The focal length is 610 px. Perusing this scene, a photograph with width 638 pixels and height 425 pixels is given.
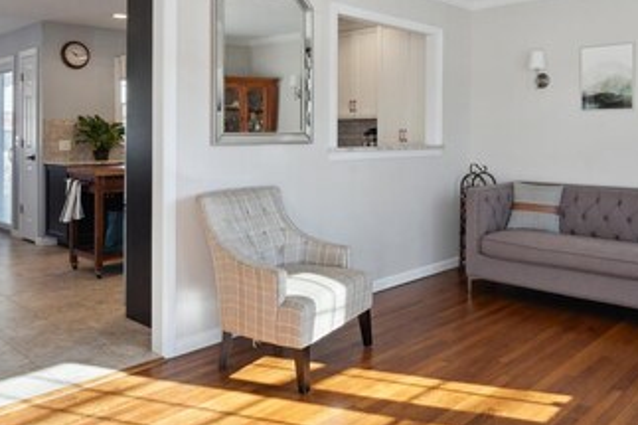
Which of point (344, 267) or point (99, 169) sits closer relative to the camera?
point (344, 267)

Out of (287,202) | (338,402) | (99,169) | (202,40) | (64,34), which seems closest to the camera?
(338,402)

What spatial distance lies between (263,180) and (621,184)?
280cm

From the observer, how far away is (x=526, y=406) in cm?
281

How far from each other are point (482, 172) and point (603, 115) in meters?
1.21

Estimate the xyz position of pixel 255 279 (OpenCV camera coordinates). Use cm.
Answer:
(-30, 32, 314)

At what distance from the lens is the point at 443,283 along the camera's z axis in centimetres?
498

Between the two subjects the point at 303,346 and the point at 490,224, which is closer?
the point at 303,346

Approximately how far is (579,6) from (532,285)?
231 cm

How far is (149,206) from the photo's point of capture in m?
3.89

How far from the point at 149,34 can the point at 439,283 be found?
291 cm

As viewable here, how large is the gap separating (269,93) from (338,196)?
0.95 metres

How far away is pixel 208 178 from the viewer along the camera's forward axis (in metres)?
3.60

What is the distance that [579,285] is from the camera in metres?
4.05

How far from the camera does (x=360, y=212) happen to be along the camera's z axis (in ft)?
15.2

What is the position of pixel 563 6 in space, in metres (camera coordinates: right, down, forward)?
(2.06, -1.72, 4.74)

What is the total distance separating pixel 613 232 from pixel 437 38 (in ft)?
7.11

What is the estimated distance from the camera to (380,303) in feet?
14.7

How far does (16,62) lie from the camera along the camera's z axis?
24.3 feet

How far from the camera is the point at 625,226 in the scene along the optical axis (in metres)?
4.32

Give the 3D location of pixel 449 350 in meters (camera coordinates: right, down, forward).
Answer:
(0.75, 0.77, 3.52)

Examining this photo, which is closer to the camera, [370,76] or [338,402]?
[338,402]

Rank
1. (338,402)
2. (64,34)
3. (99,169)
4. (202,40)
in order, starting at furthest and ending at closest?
(64,34) → (99,169) → (202,40) → (338,402)
